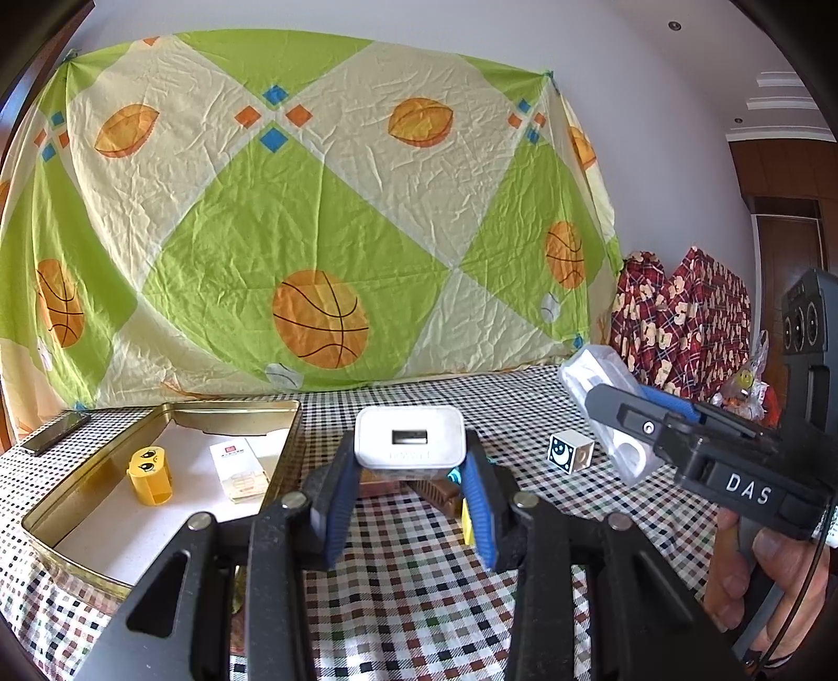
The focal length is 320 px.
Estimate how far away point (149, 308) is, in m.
0.392
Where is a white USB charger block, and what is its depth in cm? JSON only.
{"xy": [410, 438], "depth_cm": 10.9}
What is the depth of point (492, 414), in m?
0.446
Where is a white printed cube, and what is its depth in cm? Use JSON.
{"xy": [571, 451], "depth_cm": 27.6}
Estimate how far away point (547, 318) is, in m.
0.660
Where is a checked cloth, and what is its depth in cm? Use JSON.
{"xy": [419, 577], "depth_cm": 17.1}
